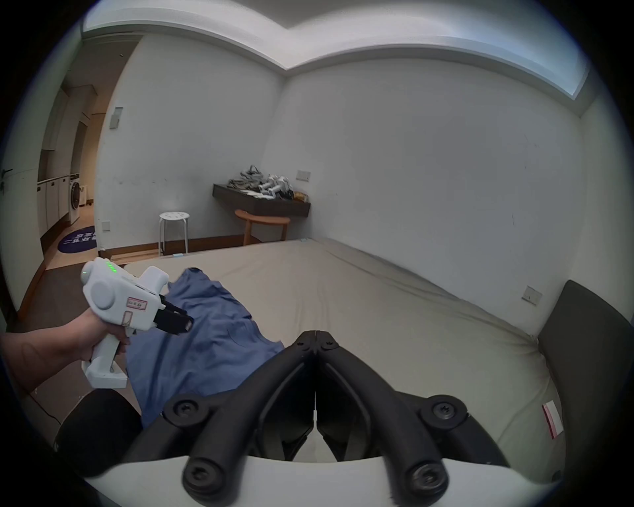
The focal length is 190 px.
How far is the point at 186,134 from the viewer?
129.9 cm

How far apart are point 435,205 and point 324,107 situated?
137.5cm

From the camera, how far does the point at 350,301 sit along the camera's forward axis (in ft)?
2.471

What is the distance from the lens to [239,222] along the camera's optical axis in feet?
7.320

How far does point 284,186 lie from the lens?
1500 millimetres

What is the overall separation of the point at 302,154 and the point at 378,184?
87.4cm

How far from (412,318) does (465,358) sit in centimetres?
29.8

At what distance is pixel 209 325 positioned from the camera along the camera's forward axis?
1.359 feet

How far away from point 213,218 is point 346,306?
190.6 centimetres

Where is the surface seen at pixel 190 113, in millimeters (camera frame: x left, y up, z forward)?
(1244, 1378, 1211)

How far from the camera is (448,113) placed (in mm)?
858

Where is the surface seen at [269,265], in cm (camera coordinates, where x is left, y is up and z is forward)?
(23.2, -5.8, 88.4)

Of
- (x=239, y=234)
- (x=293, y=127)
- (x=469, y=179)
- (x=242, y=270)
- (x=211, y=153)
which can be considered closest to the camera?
(x=242, y=270)

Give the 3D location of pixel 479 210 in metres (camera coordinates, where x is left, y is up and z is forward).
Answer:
(-1.051, 0.283, 0.889)

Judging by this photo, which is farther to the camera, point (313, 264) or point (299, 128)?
point (299, 128)

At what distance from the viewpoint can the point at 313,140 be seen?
5.261ft

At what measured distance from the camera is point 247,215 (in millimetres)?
1289

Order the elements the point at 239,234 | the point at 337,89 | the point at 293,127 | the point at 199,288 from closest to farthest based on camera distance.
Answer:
the point at 199,288
the point at 337,89
the point at 293,127
the point at 239,234

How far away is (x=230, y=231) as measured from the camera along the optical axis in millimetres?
2186

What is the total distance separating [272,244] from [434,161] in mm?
1244

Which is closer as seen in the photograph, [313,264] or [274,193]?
[313,264]

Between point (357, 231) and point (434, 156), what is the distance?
828 mm

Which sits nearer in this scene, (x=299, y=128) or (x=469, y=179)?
(x=469, y=179)
